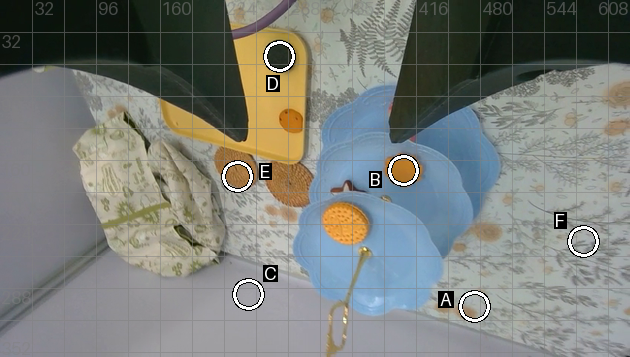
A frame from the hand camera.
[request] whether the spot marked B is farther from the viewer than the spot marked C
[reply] no
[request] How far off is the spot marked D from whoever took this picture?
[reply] 46.7 centimeters
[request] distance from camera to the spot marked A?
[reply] 58.7 centimeters
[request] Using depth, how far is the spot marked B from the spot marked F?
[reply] 30.4 centimeters
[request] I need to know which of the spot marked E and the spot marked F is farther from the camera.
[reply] the spot marked E
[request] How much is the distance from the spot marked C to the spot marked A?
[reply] 47.8 centimeters
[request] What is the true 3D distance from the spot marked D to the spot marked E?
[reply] 27.3 centimeters
